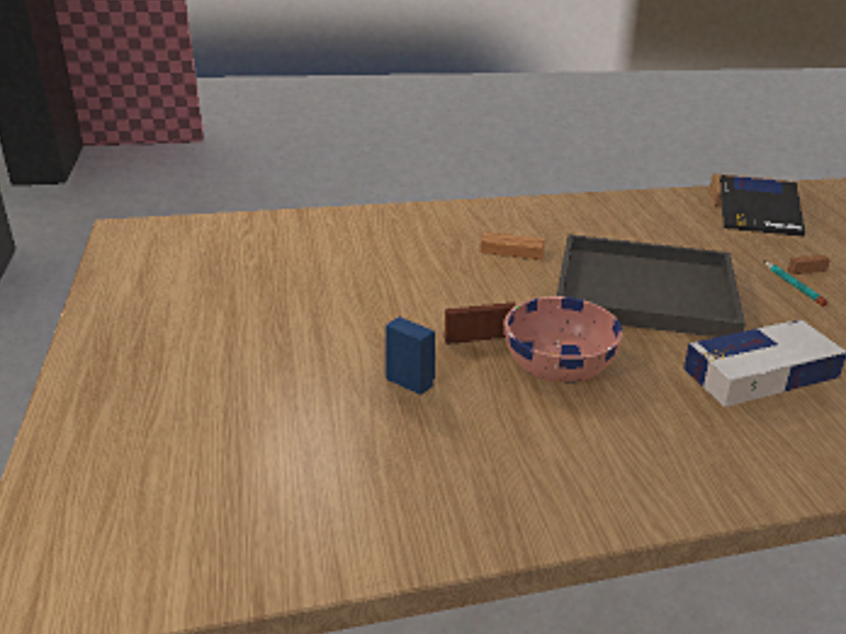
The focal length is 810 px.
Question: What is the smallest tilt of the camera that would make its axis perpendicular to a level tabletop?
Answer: 59°

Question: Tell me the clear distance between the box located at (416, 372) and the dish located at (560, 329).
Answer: 8.1 cm

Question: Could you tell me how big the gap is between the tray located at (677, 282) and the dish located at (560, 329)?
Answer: 2.6 cm

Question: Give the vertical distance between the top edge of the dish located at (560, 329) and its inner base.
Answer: 3.7 cm

